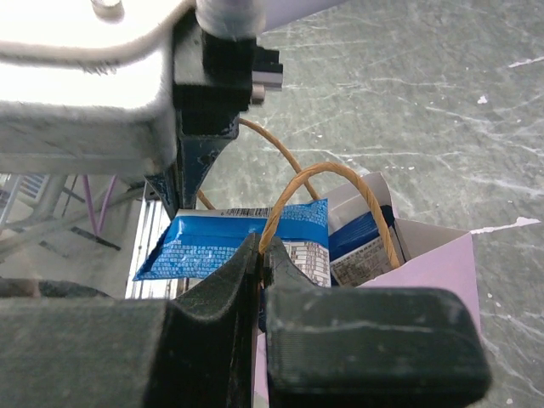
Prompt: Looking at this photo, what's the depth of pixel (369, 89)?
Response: Roughly 20 in from the viewpoint.

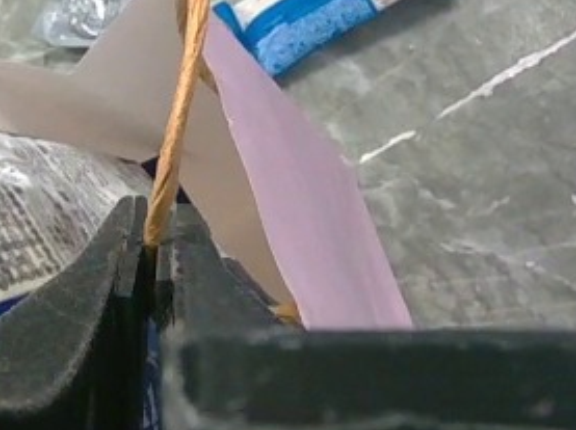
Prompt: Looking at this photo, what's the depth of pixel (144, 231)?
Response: Roughly 5 in from the viewpoint.

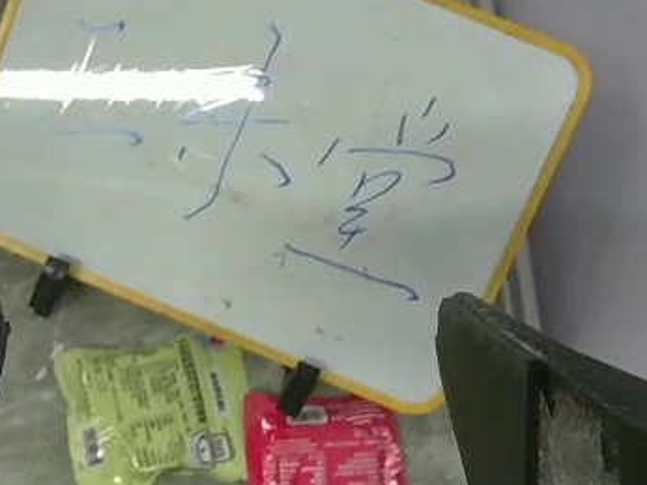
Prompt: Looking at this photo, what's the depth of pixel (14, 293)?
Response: Roughly 16 in from the viewpoint.

